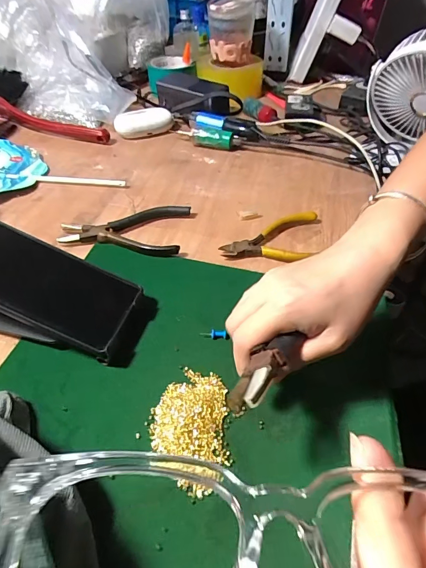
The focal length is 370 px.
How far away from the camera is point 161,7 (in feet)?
2.39

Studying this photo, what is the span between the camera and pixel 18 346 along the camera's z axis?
324 mm

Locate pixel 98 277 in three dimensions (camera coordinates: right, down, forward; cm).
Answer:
(-10.3, -0.6, 33.6)

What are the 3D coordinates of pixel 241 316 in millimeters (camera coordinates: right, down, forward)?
(19, 22, 251)

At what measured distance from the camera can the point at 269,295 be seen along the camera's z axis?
23.8cm

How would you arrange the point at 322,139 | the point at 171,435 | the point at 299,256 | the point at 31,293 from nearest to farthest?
1. the point at 171,435
2. the point at 31,293
3. the point at 299,256
4. the point at 322,139

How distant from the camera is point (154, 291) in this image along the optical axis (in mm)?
364

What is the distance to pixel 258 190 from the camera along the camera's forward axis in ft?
1.61

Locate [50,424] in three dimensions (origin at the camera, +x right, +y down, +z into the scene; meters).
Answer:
(-0.120, 0.104, 0.279)

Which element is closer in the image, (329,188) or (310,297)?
(310,297)

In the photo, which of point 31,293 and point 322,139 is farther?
point 322,139

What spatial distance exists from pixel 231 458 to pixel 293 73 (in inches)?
28.99

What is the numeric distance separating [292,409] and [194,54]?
0.71 metres

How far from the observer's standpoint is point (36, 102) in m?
0.64

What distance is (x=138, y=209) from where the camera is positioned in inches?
18.17

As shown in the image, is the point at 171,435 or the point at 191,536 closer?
the point at 191,536

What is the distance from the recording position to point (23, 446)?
225mm

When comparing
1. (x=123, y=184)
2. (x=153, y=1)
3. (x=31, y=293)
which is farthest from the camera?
(x=153, y=1)

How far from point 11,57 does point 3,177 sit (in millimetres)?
296

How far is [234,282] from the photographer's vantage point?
370 mm

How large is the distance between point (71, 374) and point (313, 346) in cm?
19.5

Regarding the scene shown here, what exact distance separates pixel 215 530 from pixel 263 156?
0.47 m

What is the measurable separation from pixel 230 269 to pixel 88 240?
0.530ft
